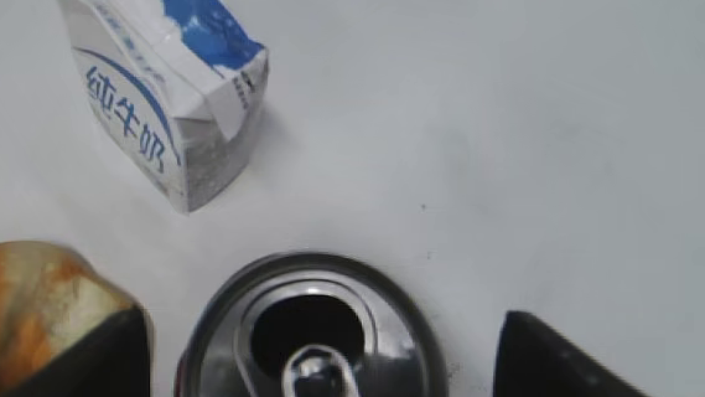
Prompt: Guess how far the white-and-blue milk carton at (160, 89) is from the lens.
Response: 18.6 centimeters

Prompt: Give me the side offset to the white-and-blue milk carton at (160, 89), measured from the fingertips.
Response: Left by 4.9 centimeters

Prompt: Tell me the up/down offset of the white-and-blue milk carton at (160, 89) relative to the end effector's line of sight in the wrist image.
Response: Up by 3.8 centimeters

